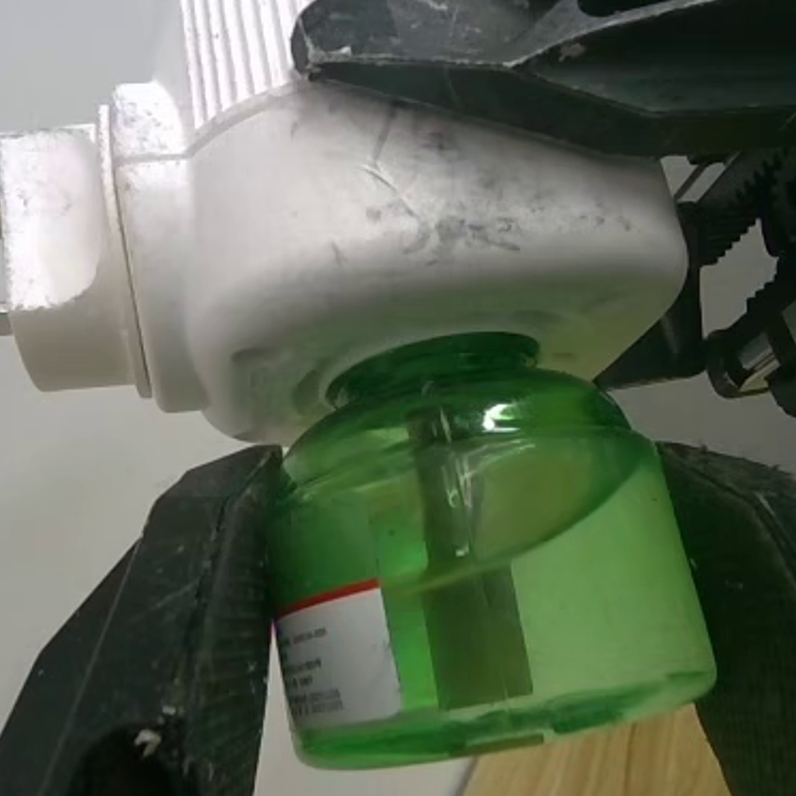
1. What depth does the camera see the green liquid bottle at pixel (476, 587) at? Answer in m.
The depth is 0.072 m.
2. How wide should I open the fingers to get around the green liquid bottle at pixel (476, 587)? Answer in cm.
My estimate is 3.9 cm.
